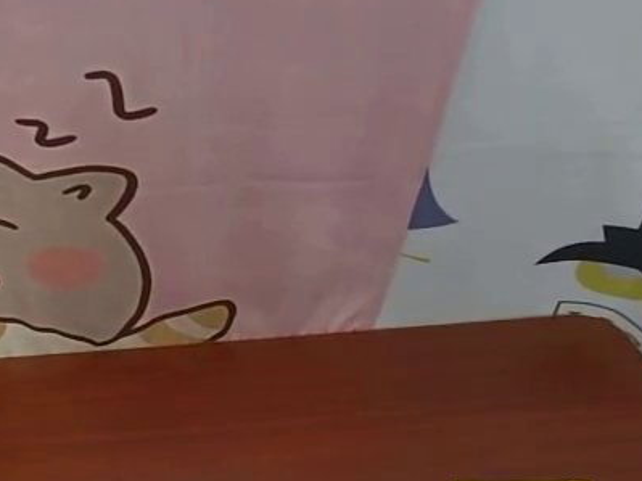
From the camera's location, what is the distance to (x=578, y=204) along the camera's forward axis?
751mm

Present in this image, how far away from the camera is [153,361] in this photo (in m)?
0.746

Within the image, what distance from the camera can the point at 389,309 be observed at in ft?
2.613

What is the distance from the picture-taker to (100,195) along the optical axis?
1.991 feet

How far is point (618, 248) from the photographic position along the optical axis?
0.784m

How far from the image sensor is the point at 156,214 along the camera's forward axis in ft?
2.086

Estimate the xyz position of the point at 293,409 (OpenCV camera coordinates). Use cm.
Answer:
(-2.6, 17.7, 70.7)

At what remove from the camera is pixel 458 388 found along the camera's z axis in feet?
2.472

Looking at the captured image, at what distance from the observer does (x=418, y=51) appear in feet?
1.955

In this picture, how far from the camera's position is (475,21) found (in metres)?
0.600
